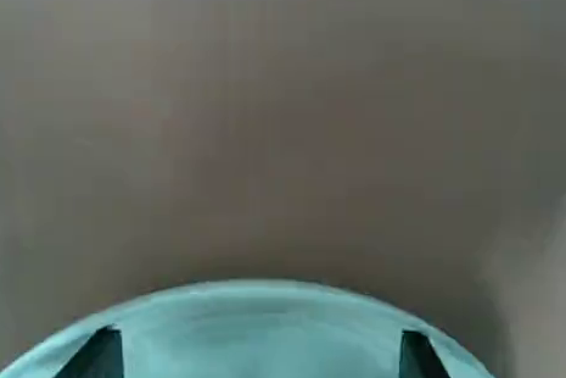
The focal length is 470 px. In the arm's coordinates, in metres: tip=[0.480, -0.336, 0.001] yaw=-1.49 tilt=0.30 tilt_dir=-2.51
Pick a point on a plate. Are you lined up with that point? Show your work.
Plate: pixel (263, 353)
Spot straight below the gripper: (264, 336)
Offset right in the image ≈ 0.000 m
Offset up in the image ≈ -0.005 m
Image right, in the arm's axes = (cos(yaw), sin(yaw)) = (cos(-1.49), sin(-1.49)) = (0.081, -0.997)
Image up, in the arm's axes = (-sin(yaw), cos(yaw)) = (0.997, 0.081)
Move = offset right × image right + offset up × image up = 0.000 × (0.081, -0.997) + (-0.005) × (0.997, 0.081) = (-0.005, 0.000) m
New position = tip + move = (0.480, -0.336) + (-0.005, 0.000) = (0.475, -0.336) m
Distance to move = √((-0.005)² + 0.000²) = 0.005 m
Lined up (within 0.02 m)? 0.005 < 0.02, so yes
